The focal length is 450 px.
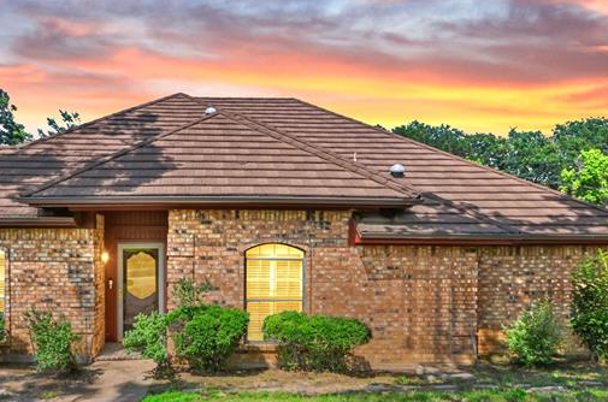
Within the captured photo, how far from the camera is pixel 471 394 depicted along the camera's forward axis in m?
7.57

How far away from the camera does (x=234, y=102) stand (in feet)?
47.6

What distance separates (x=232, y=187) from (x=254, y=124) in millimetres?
2805

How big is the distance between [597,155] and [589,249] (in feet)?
65.7

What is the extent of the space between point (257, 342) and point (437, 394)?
3.25m

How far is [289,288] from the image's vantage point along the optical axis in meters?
9.36

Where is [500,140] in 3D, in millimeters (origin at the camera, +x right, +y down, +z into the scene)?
(18366, -5829, 53724)

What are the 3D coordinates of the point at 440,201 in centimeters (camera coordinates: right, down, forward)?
(279, 7, 1149)

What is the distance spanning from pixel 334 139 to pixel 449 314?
5840mm

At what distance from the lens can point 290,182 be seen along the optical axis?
9.60 meters

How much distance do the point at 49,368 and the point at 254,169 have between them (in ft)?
18.8

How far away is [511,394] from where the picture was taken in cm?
765

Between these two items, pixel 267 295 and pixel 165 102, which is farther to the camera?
pixel 165 102

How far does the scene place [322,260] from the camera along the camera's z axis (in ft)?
31.1

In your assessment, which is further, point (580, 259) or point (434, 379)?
point (580, 259)

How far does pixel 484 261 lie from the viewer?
10801mm

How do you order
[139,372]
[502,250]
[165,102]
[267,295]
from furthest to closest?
[165,102] → [502,250] → [267,295] → [139,372]

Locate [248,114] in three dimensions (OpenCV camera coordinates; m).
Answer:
(-1.85, -2.57, 13.94)

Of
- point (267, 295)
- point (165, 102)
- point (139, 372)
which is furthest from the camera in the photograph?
point (165, 102)

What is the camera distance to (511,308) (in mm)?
10877

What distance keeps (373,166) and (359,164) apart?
691 millimetres

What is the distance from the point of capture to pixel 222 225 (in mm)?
8937

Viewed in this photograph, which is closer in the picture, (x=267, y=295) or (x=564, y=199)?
(x=267, y=295)
